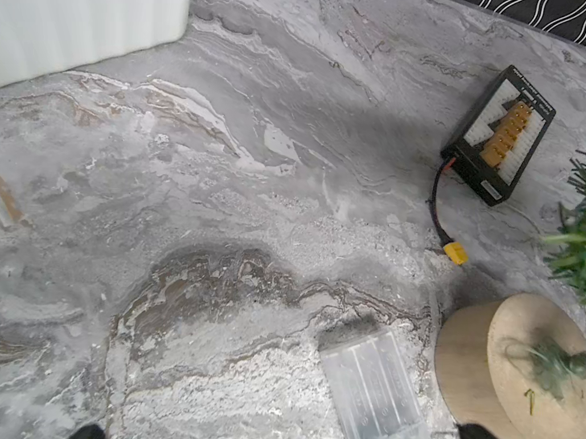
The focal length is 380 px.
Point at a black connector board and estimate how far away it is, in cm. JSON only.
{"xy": [492, 181], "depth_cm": 33.7}
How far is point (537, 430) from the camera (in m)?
0.235
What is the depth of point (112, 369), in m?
0.216
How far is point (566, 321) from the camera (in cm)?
27.0
